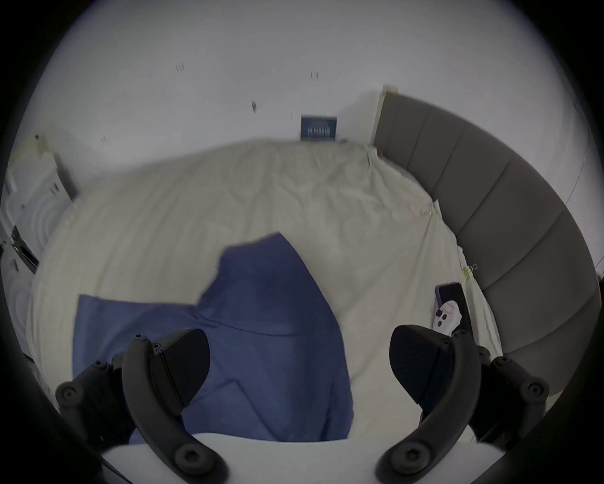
Q1. Quick one: depth of pixel (203, 323)? Use inches.
A1. 9.7 in

Q2. closer to camera: pixel (229, 336) or pixel (281, 173)?
A2. pixel (229, 336)

Q3. Of the two, pixel (175, 328) and pixel (239, 173), which one is farther back?
A3. pixel (239, 173)

